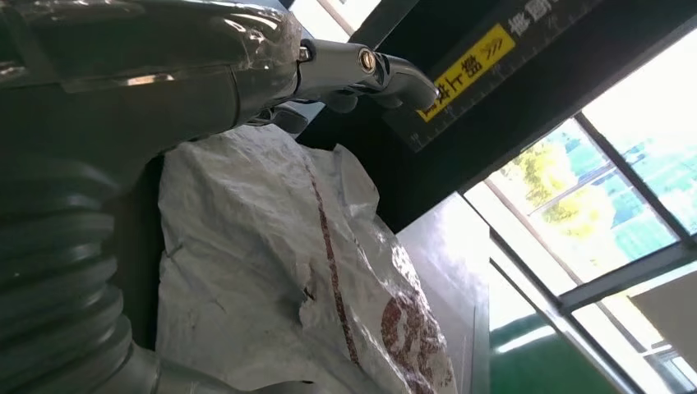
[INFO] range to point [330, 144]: 14.2 in
